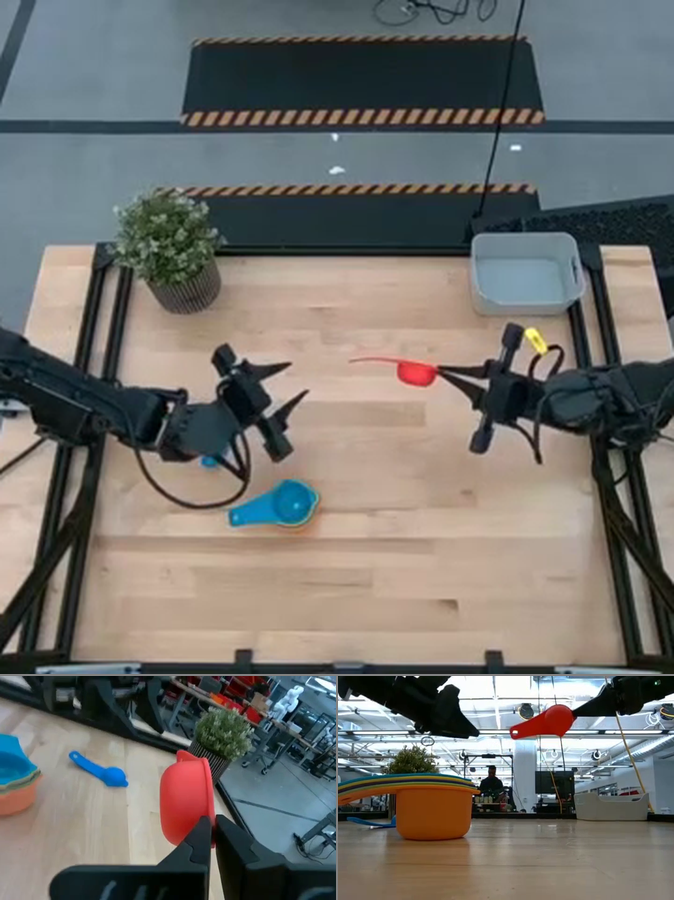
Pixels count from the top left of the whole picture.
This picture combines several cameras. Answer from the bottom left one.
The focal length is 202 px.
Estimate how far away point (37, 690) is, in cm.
48.4
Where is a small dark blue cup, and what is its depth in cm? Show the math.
Pixel: (99, 769)
Endpoints: (72, 760), (128, 782)
Apparent size = √((128 − 72)² + (782 − 760)²) = 60 px
Physical size ≈ 12.3 cm
Distance from the camera = focal length × physical size ÷ apparent size = 202 × 12.3 ÷ 60 = 41.4 cm
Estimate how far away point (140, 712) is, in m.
0.321
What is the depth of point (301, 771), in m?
5.338
